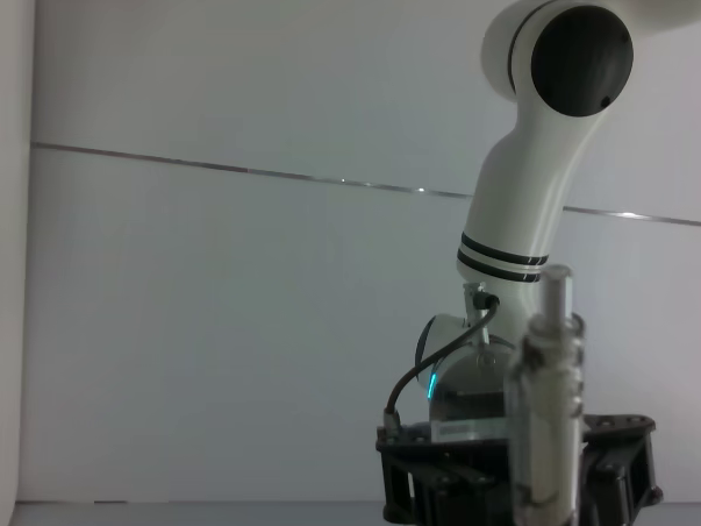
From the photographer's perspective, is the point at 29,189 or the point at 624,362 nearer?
the point at 29,189

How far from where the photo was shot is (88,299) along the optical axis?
2.501 feet

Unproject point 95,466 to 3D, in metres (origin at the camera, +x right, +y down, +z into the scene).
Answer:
(-0.291, 0.233, 0.819)

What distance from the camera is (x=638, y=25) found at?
40.1 cm

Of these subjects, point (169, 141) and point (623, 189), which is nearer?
point (169, 141)

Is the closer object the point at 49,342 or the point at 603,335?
the point at 49,342

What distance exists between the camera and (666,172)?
842mm

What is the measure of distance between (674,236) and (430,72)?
14.88 inches

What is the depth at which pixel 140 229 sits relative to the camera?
75.3 centimetres

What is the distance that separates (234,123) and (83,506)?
471 millimetres

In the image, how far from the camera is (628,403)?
0.94m

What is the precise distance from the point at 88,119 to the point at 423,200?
36.4 centimetres

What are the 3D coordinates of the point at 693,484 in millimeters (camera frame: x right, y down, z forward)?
(484, 313, 996)

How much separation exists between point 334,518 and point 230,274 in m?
0.33

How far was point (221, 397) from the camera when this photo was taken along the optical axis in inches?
32.56

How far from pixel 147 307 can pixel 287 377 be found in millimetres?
182

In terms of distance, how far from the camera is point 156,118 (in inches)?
28.34

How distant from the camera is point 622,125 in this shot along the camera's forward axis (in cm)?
81.4

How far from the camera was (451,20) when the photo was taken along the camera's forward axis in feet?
2.44

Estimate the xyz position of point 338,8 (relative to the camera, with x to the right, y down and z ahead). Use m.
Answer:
(-0.012, -0.258, 0.718)

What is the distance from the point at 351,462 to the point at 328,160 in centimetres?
38.4
